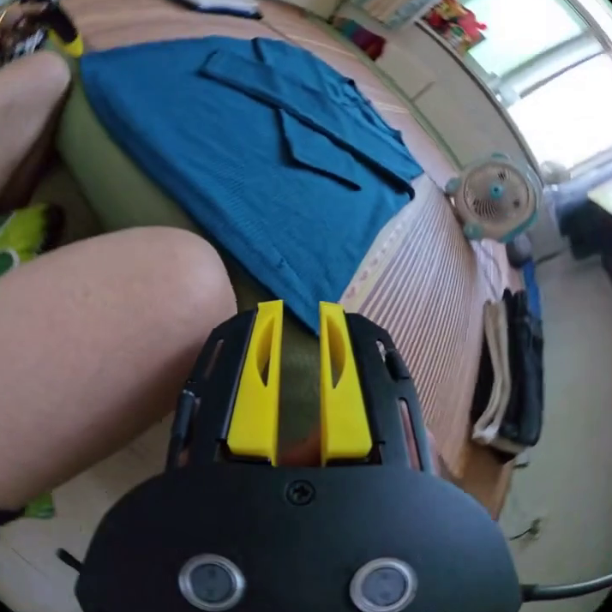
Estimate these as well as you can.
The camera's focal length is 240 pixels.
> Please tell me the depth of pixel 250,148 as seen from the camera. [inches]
17.6 in
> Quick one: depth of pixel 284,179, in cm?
46.8 cm
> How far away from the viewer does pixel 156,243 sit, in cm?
23.0 cm
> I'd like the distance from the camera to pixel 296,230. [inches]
17.4 in
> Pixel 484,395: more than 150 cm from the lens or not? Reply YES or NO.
NO
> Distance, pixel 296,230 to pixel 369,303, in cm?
21.0 cm
